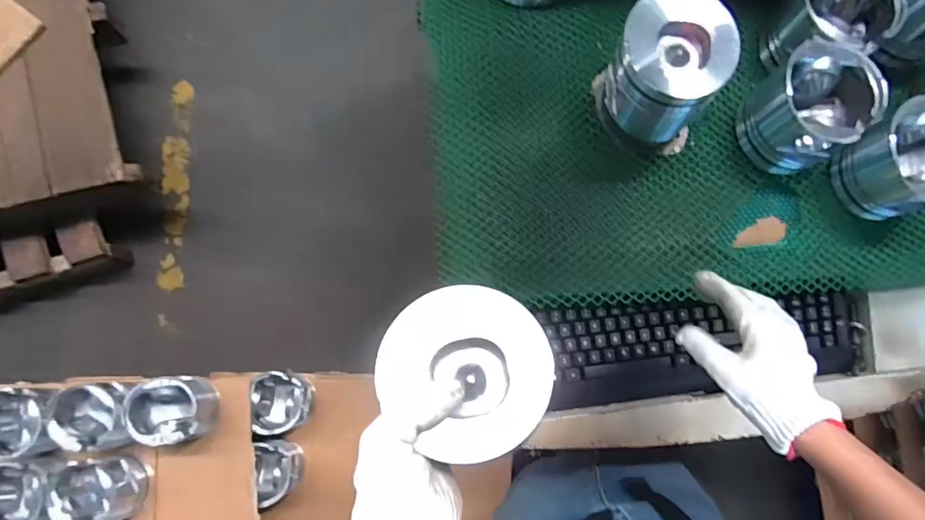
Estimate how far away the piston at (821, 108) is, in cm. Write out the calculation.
Opposite edges: (752, 164), (870, 58)
Actual span ≈ 17.4 cm
Span in pixels = √((870 - 752)² + (164 - 58)²) = 159 px
Focal length ≈ 520 px
Distance = focal length × actual span / span in pixels = 520 × 17.4 / 159 = 56.9 cm
